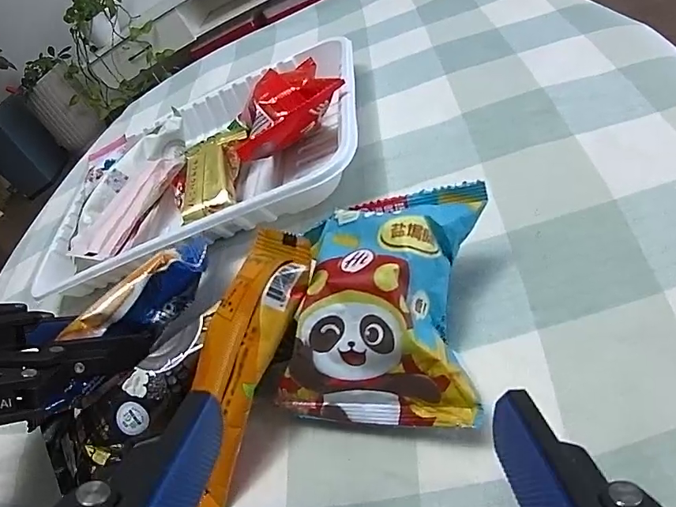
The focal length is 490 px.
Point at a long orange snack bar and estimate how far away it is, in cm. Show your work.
Location: (258, 307)
Edge pixels: (199, 359), (259, 381)
Size in the image = √((259 - 199)² + (381 - 359)²) = 64 px
Actual size ≈ 2.6 cm
Distance = focal length · actual size / size in the image = 490 · 2.6 / 64 = 19.9 cm
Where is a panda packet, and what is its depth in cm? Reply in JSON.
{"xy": [373, 357], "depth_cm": 16.0}
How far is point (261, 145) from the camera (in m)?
0.294
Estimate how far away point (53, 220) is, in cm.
48.2
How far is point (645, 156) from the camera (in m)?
0.203
